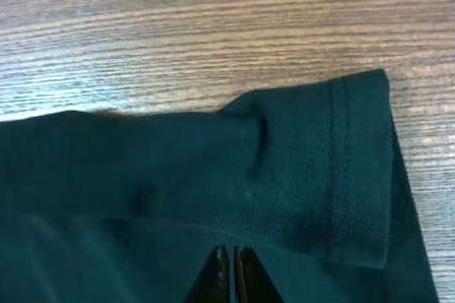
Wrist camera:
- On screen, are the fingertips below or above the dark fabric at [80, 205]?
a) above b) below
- b)
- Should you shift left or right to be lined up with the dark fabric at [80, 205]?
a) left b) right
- a)
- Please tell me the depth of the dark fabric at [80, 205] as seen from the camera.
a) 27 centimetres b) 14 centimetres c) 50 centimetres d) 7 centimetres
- b)
